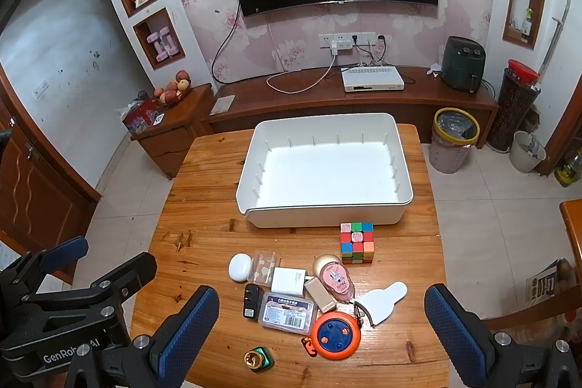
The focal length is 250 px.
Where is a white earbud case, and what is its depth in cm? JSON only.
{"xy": [241, 267], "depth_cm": 42.8}
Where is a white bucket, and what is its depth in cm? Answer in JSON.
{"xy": [527, 152], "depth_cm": 113.8}
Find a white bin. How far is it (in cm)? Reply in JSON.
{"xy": [327, 218], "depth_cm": 43.8}
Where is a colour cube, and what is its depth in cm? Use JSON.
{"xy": [357, 243], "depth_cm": 39.6}
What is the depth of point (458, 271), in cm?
101.5
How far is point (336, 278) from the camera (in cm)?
39.3
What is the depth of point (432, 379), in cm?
31.1
